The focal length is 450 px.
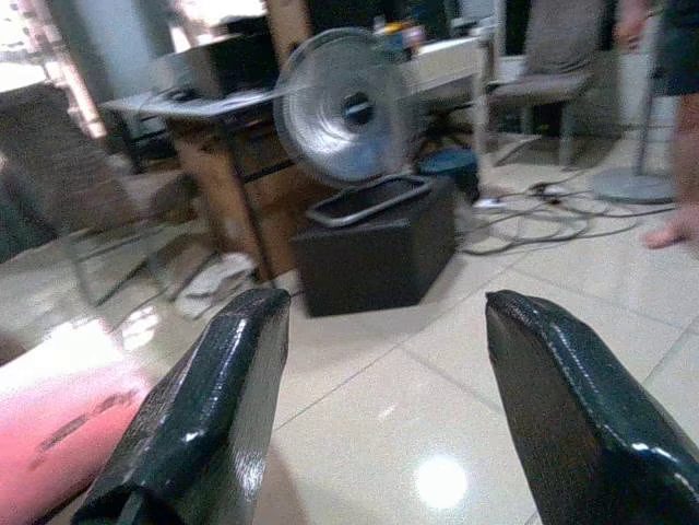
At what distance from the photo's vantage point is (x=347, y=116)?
121.3cm

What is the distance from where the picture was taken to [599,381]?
6.5 centimetres

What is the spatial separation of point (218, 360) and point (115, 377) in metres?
0.627

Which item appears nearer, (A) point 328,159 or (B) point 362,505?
(B) point 362,505

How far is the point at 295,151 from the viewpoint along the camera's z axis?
1223mm

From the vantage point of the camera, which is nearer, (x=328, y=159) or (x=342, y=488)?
(x=342, y=488)

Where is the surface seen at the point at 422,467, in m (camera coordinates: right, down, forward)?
(0.141, 0.426, 0.922)

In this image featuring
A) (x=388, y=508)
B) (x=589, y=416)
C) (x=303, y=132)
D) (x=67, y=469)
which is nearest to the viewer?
(x=589, y=416)

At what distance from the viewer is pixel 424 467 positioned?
0.921 metres

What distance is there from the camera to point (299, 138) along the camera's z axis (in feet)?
3.989

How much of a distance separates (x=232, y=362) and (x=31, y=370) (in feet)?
2.242

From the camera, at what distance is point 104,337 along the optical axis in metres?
0.678

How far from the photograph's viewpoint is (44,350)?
2.096 ft

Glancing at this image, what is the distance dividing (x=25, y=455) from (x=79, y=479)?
6.5 cm

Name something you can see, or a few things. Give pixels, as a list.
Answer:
- wooden desk (235, 164)

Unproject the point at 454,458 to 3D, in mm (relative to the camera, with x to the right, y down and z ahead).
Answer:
(210, 410, 927)

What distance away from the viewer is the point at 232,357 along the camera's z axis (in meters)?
0.069

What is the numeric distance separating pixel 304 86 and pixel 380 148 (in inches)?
10.56
